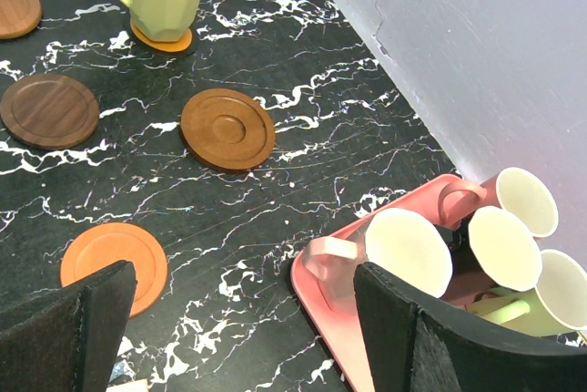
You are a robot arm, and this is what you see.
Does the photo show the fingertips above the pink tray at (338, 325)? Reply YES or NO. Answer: YES.
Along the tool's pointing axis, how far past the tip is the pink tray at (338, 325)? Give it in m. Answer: About 0.093 m along the axis.
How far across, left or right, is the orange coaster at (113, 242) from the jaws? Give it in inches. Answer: About 5.0 in to the left, I think.
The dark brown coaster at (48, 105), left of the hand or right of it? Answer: I'm going with left.
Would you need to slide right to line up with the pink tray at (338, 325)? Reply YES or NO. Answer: YES
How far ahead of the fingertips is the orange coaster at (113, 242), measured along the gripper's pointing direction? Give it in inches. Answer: Looks like 5.4 in.
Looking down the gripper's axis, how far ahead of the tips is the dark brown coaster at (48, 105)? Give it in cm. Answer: That'd be 26.2 cm.
